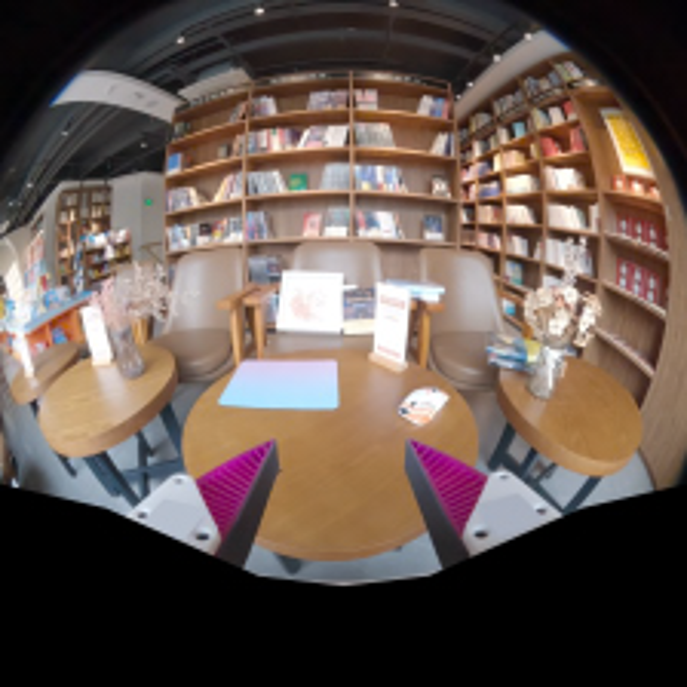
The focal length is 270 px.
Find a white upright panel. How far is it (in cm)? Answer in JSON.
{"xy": [311, 302], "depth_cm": 120.2}
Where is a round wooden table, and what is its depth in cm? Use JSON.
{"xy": [338, 461], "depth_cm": 40.4}
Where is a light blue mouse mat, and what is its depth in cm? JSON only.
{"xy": [283, 384], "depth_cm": 60.4}
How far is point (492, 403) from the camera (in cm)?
141.1
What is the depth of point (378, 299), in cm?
67.1
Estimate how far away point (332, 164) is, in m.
1.710
